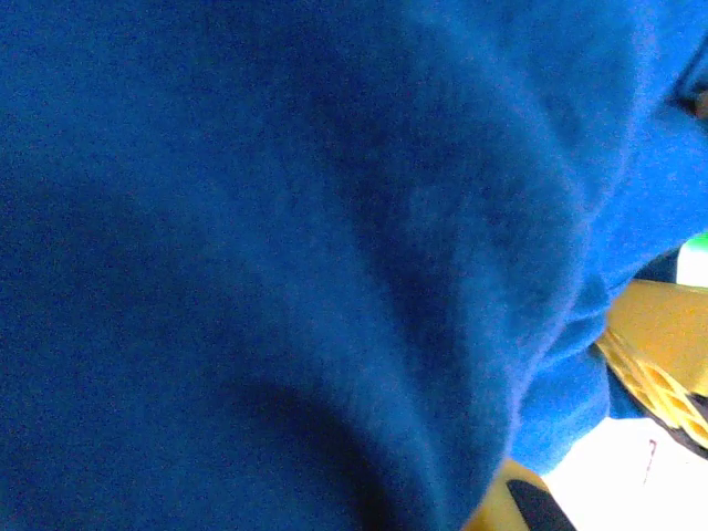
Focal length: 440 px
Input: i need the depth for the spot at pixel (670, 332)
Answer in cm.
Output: 13.8 centimeters
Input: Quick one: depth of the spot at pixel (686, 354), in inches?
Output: 5.3 inches
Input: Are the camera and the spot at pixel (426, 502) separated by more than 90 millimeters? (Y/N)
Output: N
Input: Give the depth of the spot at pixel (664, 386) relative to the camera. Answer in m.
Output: 0.145 meters
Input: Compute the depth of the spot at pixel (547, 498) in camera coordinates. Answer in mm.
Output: 59 millimeters
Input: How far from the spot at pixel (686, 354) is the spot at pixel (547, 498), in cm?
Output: 10.8 centimeters
